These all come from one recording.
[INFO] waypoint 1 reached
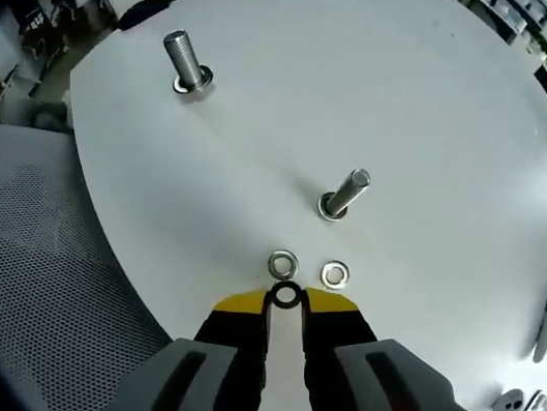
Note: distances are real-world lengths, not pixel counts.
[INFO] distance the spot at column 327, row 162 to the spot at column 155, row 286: 15.6 centimeters.
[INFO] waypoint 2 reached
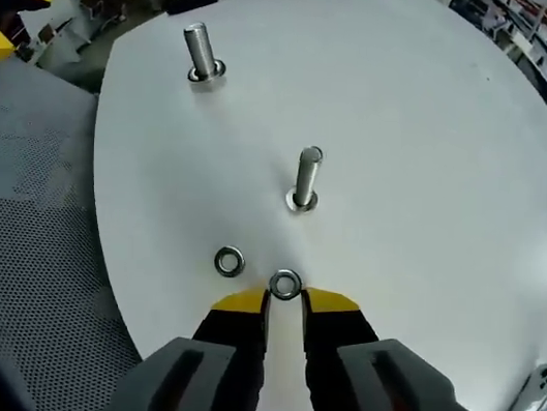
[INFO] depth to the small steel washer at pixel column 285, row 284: 12.7 centimeters.
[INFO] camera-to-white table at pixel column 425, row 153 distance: 15.2 centimeters.
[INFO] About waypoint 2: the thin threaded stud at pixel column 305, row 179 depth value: 10.1 centimeters.
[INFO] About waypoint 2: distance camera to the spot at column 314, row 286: 12.6 centimeters.
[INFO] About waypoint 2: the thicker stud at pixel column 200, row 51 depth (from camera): 14.4 centimeters.
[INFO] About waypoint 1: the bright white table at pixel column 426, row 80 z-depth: 17.5 centimeters.
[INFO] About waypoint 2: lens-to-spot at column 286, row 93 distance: 17.5 centimeters.
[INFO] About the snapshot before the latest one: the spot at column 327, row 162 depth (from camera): 15.4 centimeters.
